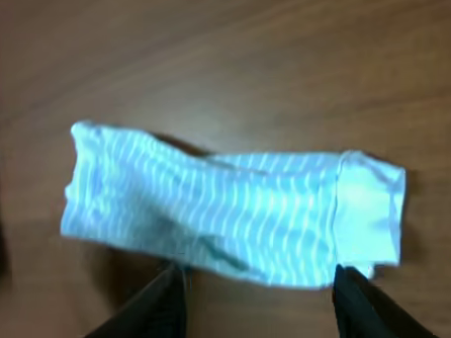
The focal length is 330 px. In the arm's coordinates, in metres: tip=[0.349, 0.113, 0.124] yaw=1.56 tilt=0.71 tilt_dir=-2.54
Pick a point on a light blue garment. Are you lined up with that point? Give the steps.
Light blue garment: pixel (258, 217)
Going straight down, the gripper lands at: (357, 239)
Error right in the image: about -0.074 m
Error up in the image: about 0.012 m
Image right, in the arm's axes = (cos(yaw), sin(yaw)) = (cos(1.56), sin(1.56)) = (0.011, 1.000)
Image up, in the arm's axes = (-sin(yaw), cos(yaw)) = (-1.000, 0.011)
Move = error right * image right + error up * image up = -0.074 * (0.011, 1.000) + 0.012 * (-1.000, 0.011) = (-0.013, -0.074) m
New position = tip + move = (0.349, 0.113) + (-0.013, -0.074) = (0.336, 0.039) m
Distance to move = sqrt((-0.013)^2 + (-0.074)^2) = 0.075 m
Lined up (within 0.02 m)? 0.075 >= 0.02, so no
